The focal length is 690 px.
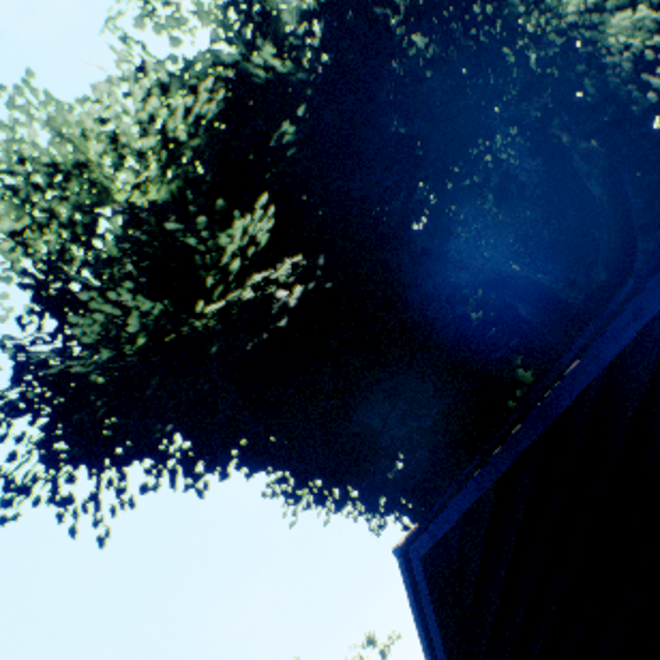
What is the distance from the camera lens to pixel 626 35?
15968mm

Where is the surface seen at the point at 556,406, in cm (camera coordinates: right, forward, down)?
(136, 390, 45)

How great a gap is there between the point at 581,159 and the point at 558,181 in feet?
11.8

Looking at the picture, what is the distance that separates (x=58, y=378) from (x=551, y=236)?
15.2 meters

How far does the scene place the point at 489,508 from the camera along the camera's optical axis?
5720mm

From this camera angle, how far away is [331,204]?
1841cm

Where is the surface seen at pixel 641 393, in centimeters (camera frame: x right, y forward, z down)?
(197, 403, 40)

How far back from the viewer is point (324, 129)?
56.0ft

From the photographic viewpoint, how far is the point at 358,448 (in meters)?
23.6

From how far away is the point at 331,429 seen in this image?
20673 mm

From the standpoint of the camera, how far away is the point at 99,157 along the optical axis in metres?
16.4

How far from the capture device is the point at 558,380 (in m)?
3.69

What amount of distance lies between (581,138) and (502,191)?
3.36 metres

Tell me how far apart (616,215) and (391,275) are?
705 centimetres

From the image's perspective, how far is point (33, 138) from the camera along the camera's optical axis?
18.7m

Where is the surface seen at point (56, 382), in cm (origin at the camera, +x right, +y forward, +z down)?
(-608, 1703, 125)
